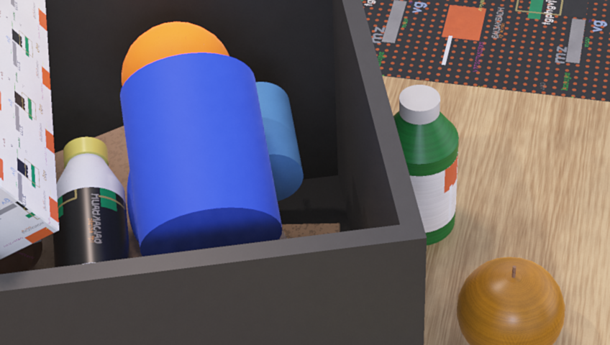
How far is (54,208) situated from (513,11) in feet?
6.531

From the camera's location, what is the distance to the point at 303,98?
1.112 m

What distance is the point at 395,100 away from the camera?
124.3cm

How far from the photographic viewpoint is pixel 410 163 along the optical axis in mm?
1056

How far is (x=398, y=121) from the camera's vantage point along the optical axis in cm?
106.1

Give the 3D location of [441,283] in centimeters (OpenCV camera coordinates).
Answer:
(10.4, 8.5, 108.7)

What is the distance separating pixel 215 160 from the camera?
85.5 cm

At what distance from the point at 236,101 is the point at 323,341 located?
0.157 m

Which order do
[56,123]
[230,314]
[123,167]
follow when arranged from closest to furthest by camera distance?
[230,314], [123,167], [56,123]

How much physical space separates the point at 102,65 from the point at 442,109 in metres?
0.319

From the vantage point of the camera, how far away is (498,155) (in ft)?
3.896

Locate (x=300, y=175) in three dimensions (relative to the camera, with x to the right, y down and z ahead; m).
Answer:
(-0.003, 0.002, 0.953)

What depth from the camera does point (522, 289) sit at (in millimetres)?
987

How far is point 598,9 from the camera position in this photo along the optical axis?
2.720 metres

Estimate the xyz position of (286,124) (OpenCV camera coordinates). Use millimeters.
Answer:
(-12, -32, 966)

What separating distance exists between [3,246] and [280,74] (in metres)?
0.324

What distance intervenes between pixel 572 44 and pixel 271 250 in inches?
75.74

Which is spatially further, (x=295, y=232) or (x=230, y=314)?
(x=295, y=232)

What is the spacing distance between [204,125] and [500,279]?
25.7cm

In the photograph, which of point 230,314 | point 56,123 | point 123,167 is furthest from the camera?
point 56,123

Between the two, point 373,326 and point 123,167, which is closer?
point 373,326

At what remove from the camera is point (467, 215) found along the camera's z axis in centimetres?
113.8
